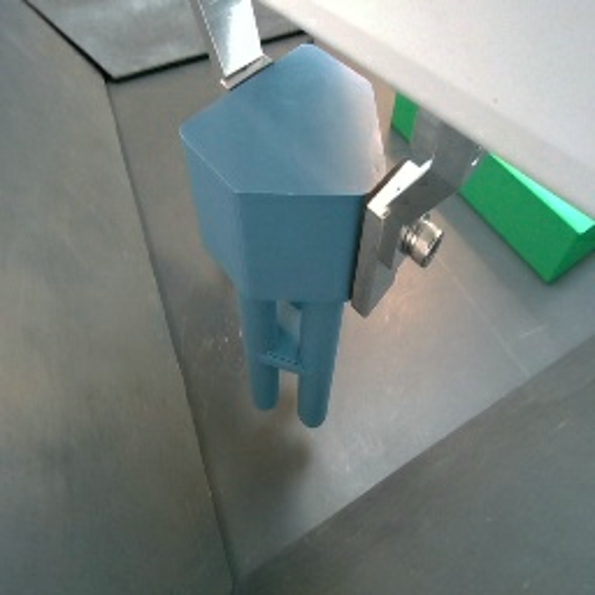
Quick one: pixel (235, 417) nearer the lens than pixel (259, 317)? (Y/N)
N.
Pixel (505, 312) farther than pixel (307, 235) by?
Approximately 18.9 cm.
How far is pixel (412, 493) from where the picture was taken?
Approximately 21.7 cm.
